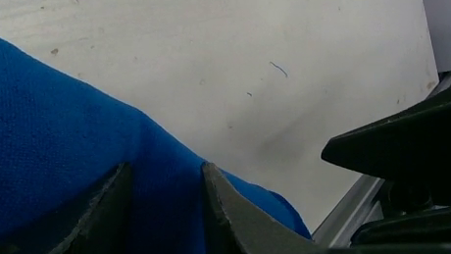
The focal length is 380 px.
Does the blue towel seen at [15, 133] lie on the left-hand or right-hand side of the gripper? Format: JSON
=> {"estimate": "left"}
